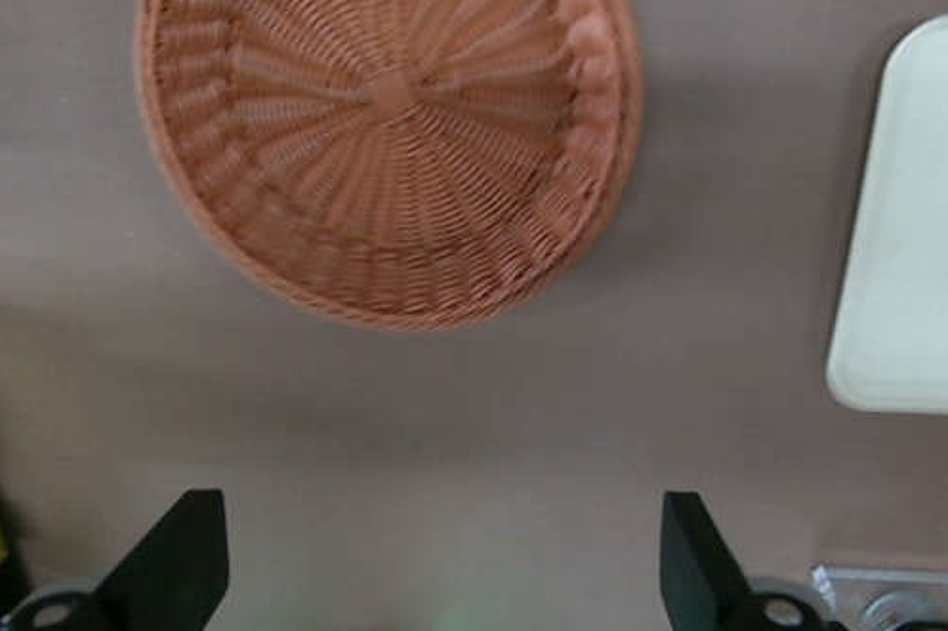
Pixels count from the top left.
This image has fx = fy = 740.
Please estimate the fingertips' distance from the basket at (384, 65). 34.4 centimetres
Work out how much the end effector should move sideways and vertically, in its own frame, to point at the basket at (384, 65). 6.0 centimetres left, 12.4 centimetres up
